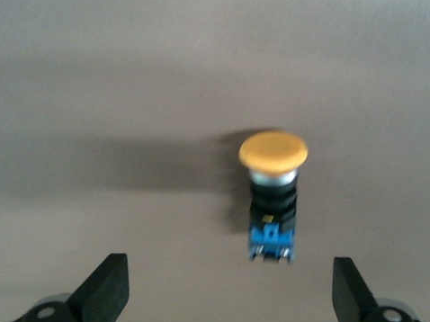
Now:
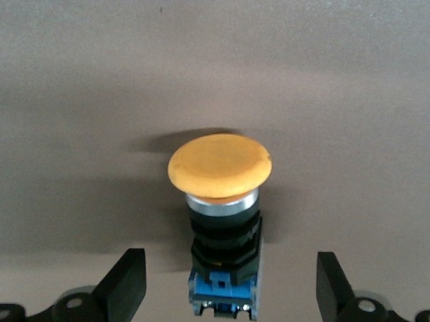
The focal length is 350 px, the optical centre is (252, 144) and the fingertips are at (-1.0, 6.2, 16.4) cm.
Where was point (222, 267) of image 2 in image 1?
[272, 222]
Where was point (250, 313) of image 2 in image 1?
[289, 258]
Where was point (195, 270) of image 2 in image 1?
[253, 223]
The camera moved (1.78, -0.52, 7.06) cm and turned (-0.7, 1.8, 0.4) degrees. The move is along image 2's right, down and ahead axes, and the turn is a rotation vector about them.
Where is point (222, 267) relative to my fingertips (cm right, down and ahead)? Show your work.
Match in image 1: (272, 222)
Lens distortion: small
Without the rotation = (272, 222) rotated by (0.7, -1.8, -0.4) degrees = (261, 217)
Disparity in y = 217 - 267 = -50 px
Pixels from centre = 217 - 144 = 73 px
Depth = (focal length · move down - pixels from centre · move ahead) / disparity = (350 · (-0.52) - 73 · 7.06) / (-50) = (-182 - 515.38) / (-50) = -697.38 / (-50) = 13.9 cm
Right of the camera = (x - centre x) · depth / focal length = (222 - 252) · 13.9 / 350 = -1.2 cm
Down from the camera = (y - centre y) · depth / focal length = (267 - 144) · 13.9 / 350 = 4.9 cm
From the fingertips = (right, down, depth) - fingertips = (-1.2, 4.9, 13.9) - (-1.0, 6.2, 16.4) = (-0.2, -1.3, -2.5) cm
Would the fingertips close on that exact spot? maybe
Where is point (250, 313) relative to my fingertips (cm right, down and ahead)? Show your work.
Match in image 1: (289, 258)
Lens distortion: small
Without the rotation = (289, 258) rotated by (0.7, -1.8, -0.4) degrees = (279, 253)
Disparity in y = 253 - 313 = -60 px
Pixels from centre = 253 - 144 = 109 px
Depth = (focal length · move down - pixels from centre · move ahead) / disparity = (350 · (-0.52) - 109 · 7.06) / (-60) = (-182 - 769.54) / (-60) = -951.54 / (-60) = 15.9 cm
Right of the camera = (x - centre x) · depth / focal length = (250 - 252) · 15.9 / 350 = -0.1 cm
Down from the camera = (y - centre y) · depth / focal length = (313 - 144) · 15.9 / 350 = 7.7 cm
From the fingertips = (right, down, depth) - fingertips = (-0.1, 7.7, 15.9) - (-1.0, 6.2, 16.4) = (0.9, 1.5, -0.5) cm
Would the fingertips close on that exact spot? maybe
